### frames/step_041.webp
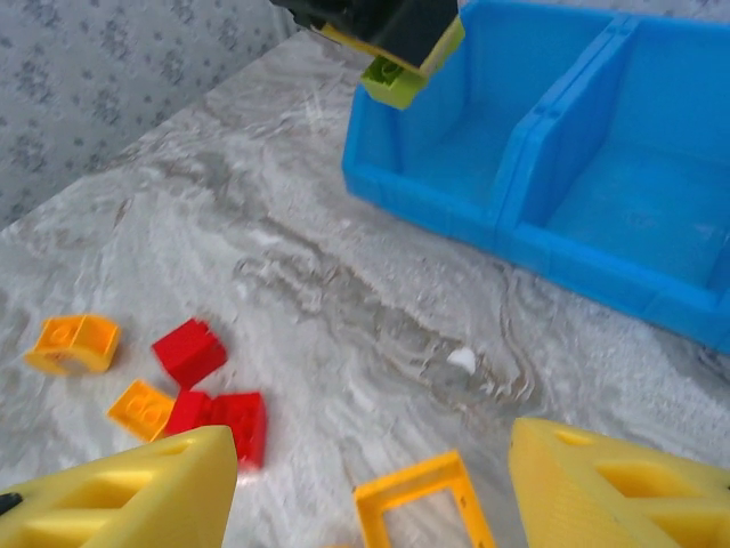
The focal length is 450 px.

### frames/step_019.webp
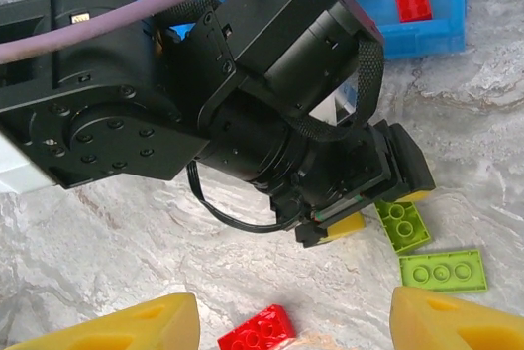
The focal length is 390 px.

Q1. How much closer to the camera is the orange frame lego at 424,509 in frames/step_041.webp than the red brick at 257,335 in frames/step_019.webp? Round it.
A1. 8 cm

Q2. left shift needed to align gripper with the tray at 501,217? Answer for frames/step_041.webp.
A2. no

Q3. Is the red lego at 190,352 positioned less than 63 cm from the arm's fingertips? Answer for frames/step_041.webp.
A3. yes

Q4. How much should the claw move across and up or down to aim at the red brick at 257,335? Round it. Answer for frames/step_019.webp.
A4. left by 3 cm, down by 21 cm

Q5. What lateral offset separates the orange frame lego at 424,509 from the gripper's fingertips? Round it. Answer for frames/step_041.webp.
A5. right by 3 cm

